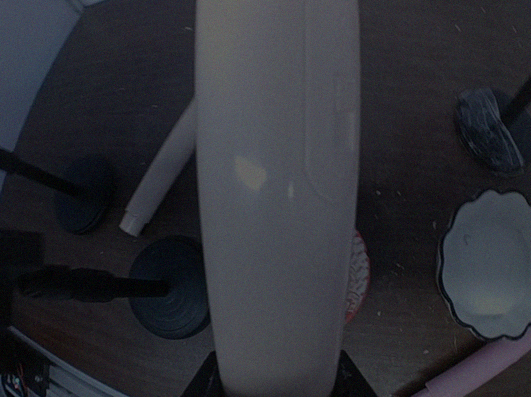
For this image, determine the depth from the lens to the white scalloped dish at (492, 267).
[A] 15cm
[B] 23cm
[B] 23cm
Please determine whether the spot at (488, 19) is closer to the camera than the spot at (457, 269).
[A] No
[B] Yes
[A] No
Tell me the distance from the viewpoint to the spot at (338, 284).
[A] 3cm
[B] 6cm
[B] 6cm
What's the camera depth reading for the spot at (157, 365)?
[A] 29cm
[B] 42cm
[A] 29cm
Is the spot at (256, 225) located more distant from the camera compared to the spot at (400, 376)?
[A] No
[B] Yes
[A] No
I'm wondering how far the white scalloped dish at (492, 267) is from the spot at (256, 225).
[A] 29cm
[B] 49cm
[A] 29cm
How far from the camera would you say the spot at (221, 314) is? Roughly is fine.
6cm
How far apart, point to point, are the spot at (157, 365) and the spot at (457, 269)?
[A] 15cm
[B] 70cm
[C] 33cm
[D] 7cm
[C] 33cm
